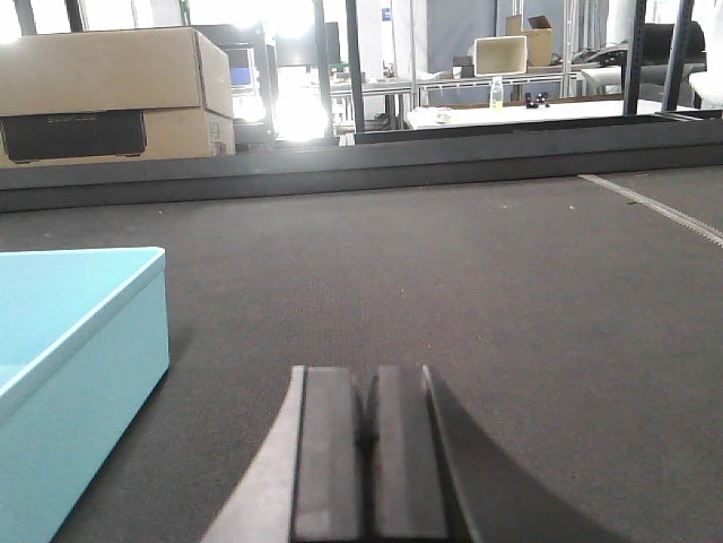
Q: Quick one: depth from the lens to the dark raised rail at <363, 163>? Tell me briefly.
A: About 969 millimetres from the camera.
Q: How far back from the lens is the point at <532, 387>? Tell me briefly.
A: I'd say 397 millimetres.
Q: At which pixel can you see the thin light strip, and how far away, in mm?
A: <655, 206>, 797 millimetres
